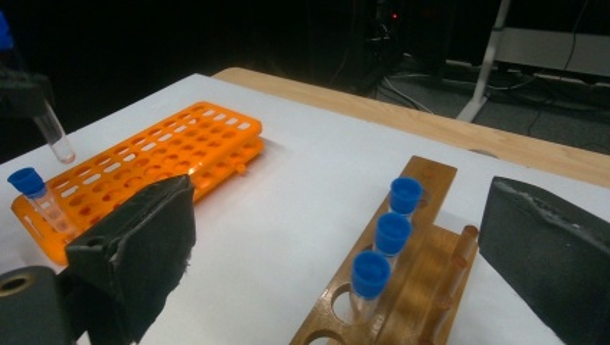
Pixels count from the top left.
Question: Is the orange rack near (202, 144) neither left of the centre nor in the exact middle of the photo?
A) no B) yes
Answer: A

Question: Someone sees this photo reflected in a mirror. Which half, right or left, should they look at to find the cap near (404, 190)?
A) right B) left
Answer: B

